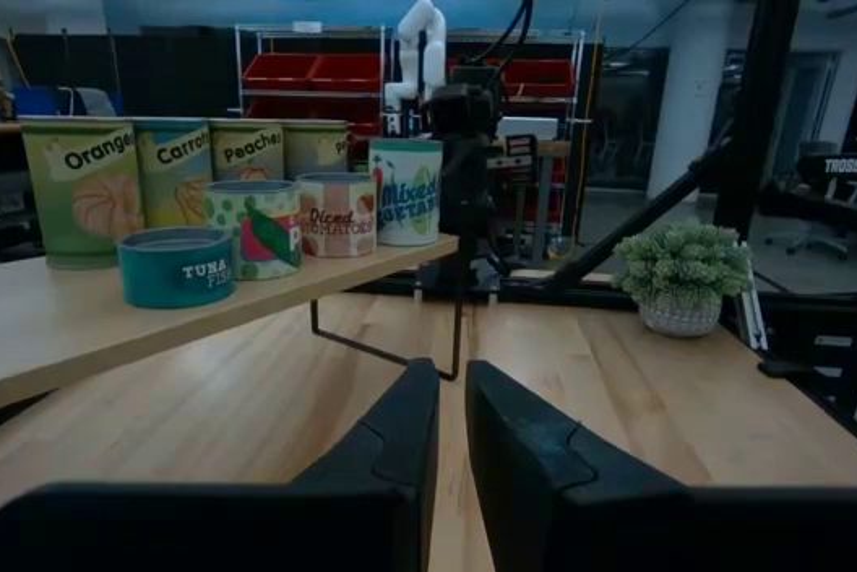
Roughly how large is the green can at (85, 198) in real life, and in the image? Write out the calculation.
Actual span ≈ 9.7 cm
Edges: (76, 118), (93, 267)
Apparent span = √((93 − 76)² + (267 − 118)²) = 150 px
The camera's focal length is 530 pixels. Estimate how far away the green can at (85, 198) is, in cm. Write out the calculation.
Distance from the camera = focal length × actual span / apparent span = 530 × 9.7 / 150 = 34.3 cm
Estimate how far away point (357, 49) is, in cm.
362.5
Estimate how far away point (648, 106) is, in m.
4.220
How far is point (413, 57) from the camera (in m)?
2.301
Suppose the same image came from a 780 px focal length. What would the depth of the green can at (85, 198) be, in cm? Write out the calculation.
Distance from the camera = focal length × actual span / apparent span = 780 × 9.7 / 150 = 50.4 cm
